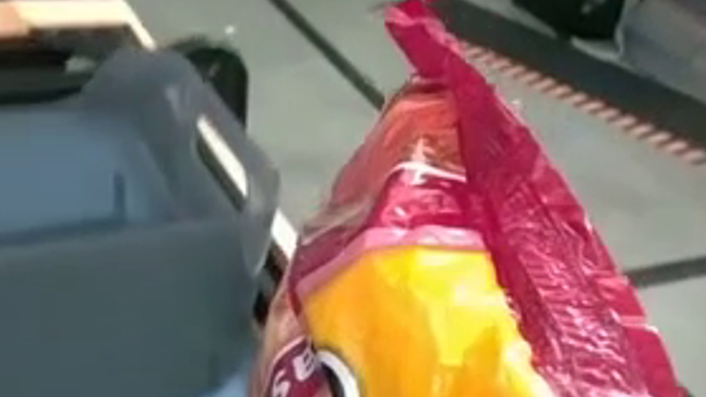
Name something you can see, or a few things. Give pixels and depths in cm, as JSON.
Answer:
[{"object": "red packet", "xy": [479, 383], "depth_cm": 7.9}]

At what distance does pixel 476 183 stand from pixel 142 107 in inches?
10.93

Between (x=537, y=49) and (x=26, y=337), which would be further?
(x=537, y=49)

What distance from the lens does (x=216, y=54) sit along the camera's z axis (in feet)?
1.594

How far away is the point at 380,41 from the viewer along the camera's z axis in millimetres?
3055

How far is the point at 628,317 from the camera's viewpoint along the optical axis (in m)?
0.099

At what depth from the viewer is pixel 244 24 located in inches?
119.67

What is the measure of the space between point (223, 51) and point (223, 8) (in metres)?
2.772

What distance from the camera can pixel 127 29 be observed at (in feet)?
1.764

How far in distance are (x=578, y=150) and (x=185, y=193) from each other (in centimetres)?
225.1

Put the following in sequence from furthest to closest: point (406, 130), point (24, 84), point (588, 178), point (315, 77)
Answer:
point (315, 77), point (588, 178), point (24, 84), point (406, 130)

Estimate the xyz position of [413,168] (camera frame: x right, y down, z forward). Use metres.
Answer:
(0.008, -0.004, 0.108)

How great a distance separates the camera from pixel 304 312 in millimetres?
101

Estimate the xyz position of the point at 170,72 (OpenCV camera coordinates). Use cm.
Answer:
(-7.5, -5.1, 35.2)

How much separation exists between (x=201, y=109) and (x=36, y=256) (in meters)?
0.120

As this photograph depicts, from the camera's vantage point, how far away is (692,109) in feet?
9.249

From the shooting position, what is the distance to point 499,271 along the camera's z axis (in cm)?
9.4

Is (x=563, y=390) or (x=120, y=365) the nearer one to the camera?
(x=563, y=390)
